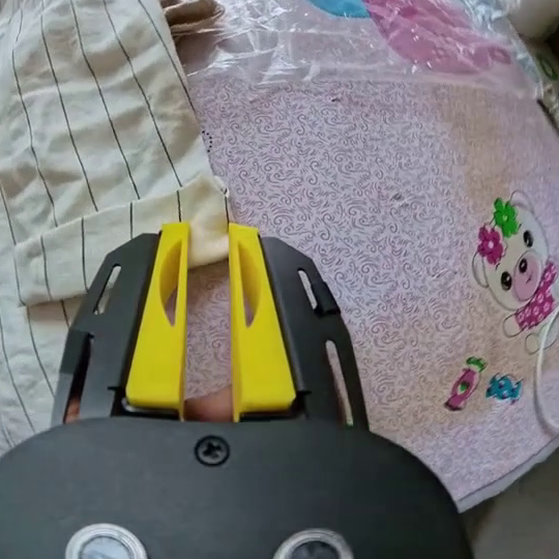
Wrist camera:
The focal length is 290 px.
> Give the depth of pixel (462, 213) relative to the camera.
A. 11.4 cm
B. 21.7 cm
B.
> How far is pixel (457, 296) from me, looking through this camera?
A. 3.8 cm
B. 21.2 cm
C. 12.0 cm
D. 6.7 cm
B.
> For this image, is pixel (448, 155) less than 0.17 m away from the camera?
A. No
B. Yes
A.
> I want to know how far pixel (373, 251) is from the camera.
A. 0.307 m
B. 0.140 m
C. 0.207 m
C.
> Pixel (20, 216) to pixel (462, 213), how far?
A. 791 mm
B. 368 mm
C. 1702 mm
B.
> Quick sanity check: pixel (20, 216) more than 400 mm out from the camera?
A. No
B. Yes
A.
